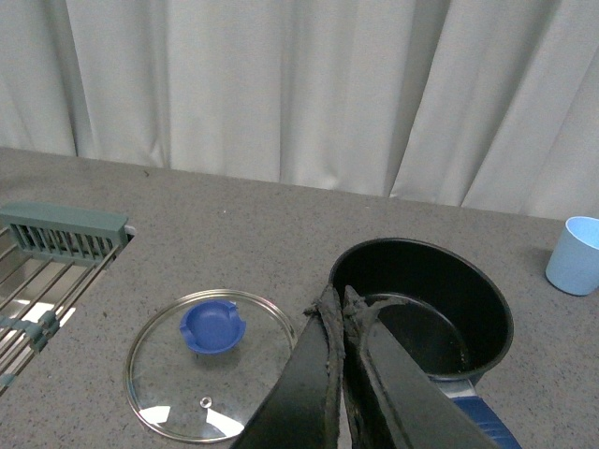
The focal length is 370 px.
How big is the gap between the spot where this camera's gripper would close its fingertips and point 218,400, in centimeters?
28.6

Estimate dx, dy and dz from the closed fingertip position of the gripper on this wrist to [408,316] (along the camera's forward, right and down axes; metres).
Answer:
(0.324, 0.115, 0.080)

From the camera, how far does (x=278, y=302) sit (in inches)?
17.41

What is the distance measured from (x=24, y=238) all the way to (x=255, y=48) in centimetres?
46.3

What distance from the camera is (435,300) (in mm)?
427

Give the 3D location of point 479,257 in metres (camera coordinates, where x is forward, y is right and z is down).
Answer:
(0.541, 0.263, 0.040)

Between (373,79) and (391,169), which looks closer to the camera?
(373,79)

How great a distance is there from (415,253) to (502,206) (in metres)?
0.324

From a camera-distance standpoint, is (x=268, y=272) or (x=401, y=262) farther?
(x=268, y=272)

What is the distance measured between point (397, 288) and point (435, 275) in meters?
0.050

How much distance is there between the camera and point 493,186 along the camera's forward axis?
24.20 inches

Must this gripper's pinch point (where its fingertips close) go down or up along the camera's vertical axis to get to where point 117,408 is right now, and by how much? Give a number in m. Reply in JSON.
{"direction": "down", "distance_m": 0.140}

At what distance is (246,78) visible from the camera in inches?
22.21

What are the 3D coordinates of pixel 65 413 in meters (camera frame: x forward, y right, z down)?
(0.323, -0.204, 0.160)

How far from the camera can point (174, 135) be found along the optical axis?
65.3 cm

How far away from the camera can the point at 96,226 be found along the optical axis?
0.537m

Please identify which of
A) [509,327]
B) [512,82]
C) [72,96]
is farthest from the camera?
[72,96]

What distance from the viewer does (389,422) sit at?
0.204 ft

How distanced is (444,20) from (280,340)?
1.526 ft

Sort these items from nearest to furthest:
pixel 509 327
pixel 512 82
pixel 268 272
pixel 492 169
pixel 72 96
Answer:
pixel 509 327, pixel 268 272, pixel 512 82, pixel 492 169, pixel 72 96

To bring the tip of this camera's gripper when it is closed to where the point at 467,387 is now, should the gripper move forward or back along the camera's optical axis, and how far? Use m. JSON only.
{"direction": "forward", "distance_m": 0.181}

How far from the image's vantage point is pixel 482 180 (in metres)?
0.610

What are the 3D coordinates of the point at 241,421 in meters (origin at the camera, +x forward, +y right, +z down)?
(0.323, -0.050, 0.166)

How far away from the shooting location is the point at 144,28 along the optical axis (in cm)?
56.3

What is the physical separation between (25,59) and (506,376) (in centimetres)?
81.5

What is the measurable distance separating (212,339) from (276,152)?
379 mm

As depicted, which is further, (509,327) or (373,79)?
(373,79)
